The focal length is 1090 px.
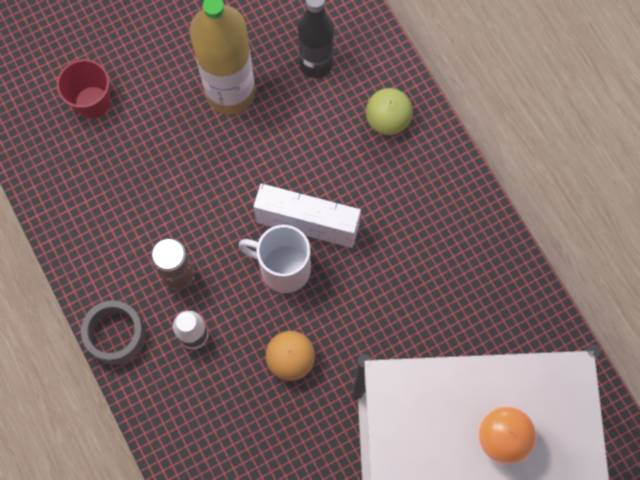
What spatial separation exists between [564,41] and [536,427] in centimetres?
160.7

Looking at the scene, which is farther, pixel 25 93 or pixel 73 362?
pixel 73 362

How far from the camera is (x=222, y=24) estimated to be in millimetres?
1641

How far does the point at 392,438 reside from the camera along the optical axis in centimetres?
143.8

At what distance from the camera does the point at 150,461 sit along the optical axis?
1734 millimetres

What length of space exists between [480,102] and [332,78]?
36.72 inches

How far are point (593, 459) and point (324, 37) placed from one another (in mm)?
796

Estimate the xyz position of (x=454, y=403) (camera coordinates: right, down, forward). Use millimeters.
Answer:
(179, 218, 1450)

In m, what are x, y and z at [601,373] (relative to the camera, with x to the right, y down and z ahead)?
(0.458, 0.217, 1.771)

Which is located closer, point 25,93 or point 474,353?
point 474,353

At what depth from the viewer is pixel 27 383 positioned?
256.9 cm

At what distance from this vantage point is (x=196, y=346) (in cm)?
176.8

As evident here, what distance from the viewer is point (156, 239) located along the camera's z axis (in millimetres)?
1837

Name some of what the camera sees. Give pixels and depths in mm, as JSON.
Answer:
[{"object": "can", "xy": [173, 264], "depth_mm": 1686}, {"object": "bottle", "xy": [190, 329], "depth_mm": 1691}]

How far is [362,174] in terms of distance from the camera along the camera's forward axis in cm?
186.9

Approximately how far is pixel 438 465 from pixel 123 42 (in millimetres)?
969

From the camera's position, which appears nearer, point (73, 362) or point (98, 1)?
point (98, 1)

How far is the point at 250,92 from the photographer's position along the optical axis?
6.121ft
